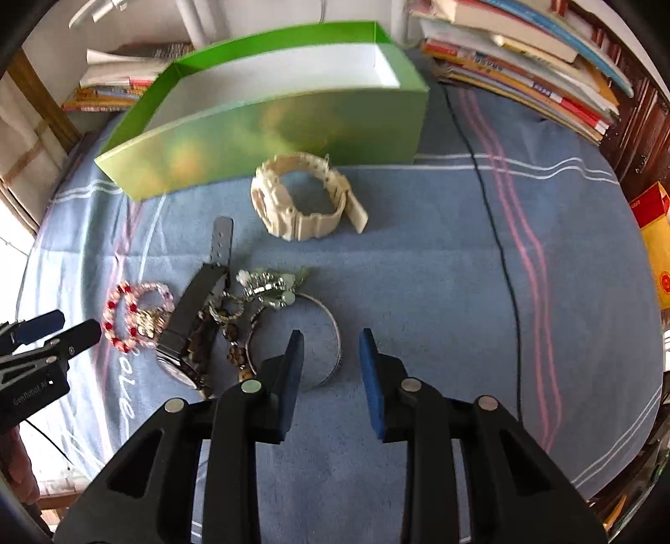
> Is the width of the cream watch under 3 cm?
nope
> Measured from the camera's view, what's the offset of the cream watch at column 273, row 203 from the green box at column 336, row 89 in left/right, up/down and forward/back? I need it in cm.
left: 3.6 cm, down: 6.9 cm and forward: 1.5 cm
